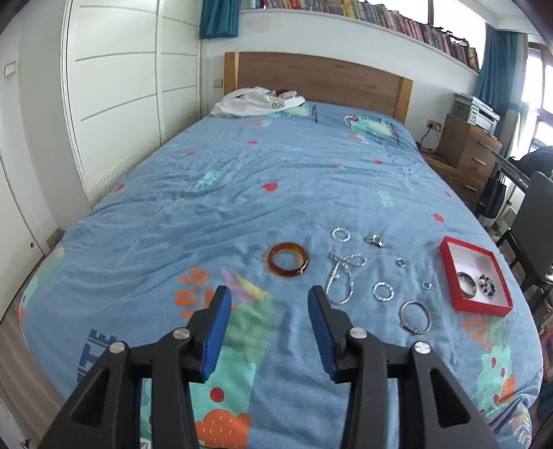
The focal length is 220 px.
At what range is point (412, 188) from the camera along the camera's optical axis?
2.395ft

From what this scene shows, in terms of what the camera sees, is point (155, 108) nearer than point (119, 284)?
No

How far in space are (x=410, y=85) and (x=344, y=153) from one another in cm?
126.9

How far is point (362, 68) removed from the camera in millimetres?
1371

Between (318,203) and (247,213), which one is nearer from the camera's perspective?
(247,213)

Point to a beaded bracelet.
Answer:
(486, 283)

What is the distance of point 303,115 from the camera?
131.7 centimetres

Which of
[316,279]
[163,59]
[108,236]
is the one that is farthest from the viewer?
[163,59]

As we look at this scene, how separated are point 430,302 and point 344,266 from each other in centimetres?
19.6

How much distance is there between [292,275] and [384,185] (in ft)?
1.72

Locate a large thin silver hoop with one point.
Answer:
(415, 317)

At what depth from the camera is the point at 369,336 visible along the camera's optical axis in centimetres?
7.3

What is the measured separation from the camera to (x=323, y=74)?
4.804 feet

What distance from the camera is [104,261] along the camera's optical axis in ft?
1.21

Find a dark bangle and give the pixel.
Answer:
[466, 279]

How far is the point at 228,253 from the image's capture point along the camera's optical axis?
40.8cm

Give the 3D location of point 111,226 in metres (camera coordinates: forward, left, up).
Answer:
(0.459, 0.421, -0.001)

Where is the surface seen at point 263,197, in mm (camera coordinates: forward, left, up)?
(548, 31, 66)

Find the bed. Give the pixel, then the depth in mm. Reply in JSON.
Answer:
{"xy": [237, 192], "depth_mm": 566}

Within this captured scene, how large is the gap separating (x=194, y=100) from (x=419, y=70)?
2.01m

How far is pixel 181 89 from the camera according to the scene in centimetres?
141.7
